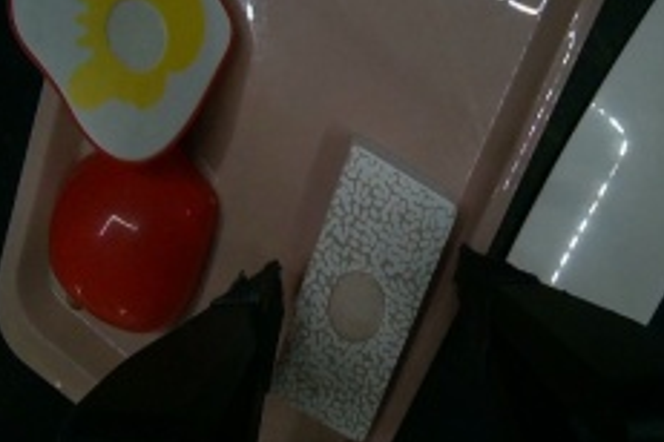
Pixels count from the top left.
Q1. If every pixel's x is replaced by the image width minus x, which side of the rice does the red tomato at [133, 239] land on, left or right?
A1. right

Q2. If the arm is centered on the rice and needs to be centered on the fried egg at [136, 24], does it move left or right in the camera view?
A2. left

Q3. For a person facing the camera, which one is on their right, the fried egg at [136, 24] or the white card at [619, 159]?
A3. the fried egg

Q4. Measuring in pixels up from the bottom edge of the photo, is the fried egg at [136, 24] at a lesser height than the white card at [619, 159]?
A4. no

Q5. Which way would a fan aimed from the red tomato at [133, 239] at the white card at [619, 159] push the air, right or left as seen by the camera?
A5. right

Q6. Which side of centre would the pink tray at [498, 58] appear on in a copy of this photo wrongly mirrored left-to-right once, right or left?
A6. left

